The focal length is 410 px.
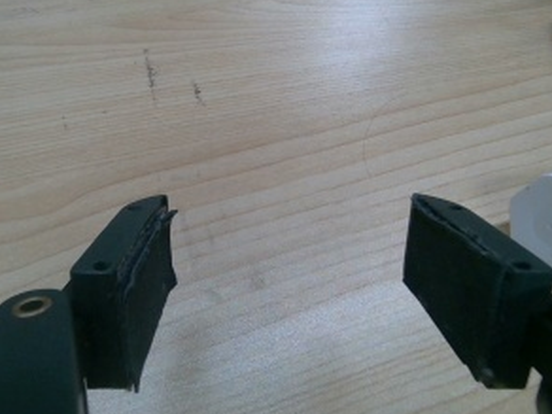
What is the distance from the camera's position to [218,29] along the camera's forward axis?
22.8 centimetres

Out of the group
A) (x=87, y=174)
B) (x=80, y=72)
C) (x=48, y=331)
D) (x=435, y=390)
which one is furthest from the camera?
(x=80, y=72)

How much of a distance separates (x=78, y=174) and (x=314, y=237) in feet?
0.343

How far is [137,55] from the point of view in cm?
21.3

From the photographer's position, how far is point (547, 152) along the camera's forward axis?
0.200m

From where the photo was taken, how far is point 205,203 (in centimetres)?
17.0

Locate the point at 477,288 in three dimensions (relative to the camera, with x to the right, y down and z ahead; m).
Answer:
(0.037, 0.015, 0.078)

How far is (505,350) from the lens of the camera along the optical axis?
0.076 m

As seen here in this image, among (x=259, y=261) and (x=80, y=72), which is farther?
(x=80, y=72)

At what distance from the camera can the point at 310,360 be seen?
0.463 feet

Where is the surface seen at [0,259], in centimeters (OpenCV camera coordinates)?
(-10.6, 2.0, 14.9)

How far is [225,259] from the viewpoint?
6.19 inches

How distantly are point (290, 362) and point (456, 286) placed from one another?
7.3 centimetres

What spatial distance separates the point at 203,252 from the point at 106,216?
0.142ft

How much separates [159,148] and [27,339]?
0.438ft

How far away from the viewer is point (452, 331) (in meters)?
0.087

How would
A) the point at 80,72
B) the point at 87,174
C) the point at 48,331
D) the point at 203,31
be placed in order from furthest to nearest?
the point at 203,31 → the point at 80,72 → the point at 87,174 → the point at 48,331

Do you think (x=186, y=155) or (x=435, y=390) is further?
(x=186, y=155)

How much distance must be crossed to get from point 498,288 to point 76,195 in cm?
15.5

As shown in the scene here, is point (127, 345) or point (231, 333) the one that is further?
point (231, 333)

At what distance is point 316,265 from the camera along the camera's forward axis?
0.523ft

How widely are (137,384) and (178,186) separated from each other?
4.28 inches

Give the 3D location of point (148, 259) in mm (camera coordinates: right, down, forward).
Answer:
(-26, 11, 83)
